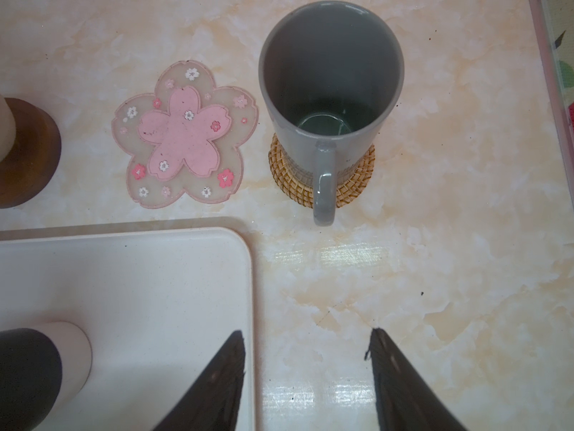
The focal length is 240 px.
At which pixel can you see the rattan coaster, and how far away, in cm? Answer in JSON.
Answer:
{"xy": [354, 187], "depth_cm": 23.0}

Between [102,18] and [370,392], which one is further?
[102,18]

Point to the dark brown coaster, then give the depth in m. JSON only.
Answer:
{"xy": [29, 167], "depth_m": 0.263}

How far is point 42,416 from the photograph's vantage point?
0.20m

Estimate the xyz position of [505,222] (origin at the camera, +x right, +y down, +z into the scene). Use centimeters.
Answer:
(21.4, 0.6, 21.8)

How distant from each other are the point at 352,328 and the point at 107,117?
32.6 cm

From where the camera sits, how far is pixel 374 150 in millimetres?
237

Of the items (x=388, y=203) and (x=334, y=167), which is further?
(x=388, y=203)

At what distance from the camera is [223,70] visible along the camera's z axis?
0.880ft

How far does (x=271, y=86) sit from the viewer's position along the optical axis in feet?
0.48

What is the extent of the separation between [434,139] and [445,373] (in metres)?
0.21

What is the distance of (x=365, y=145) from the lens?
0.473 feet

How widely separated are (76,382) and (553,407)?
1.357ft

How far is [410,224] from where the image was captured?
22.8 centimetres

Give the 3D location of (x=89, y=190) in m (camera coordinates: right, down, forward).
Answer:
(-0.201, -0.025, 0.266)

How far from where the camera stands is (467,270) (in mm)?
217

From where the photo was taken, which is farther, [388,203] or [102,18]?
[102,18]

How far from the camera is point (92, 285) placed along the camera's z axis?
0.25 m

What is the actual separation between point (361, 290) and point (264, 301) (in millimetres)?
92
